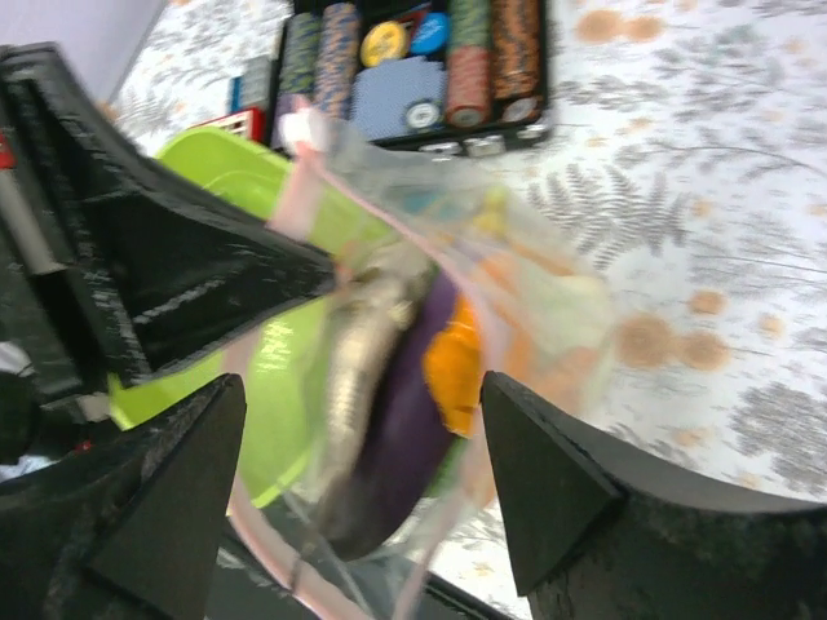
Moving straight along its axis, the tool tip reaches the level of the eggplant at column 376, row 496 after 1.8 centimetres.
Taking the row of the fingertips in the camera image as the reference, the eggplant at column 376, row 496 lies below it.
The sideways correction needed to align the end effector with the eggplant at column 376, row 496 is 0.6 centimetres to the right.
